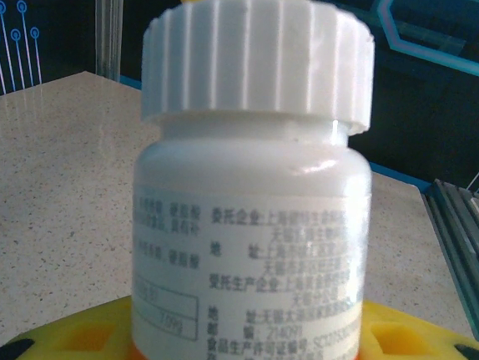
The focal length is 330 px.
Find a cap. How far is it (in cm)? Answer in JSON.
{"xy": [239, 52], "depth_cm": 5.0}
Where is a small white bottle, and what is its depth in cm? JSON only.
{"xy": [254, 189], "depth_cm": 5.0}
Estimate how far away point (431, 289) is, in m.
0.38
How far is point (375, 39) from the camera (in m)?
0.56
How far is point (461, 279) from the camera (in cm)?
43.0
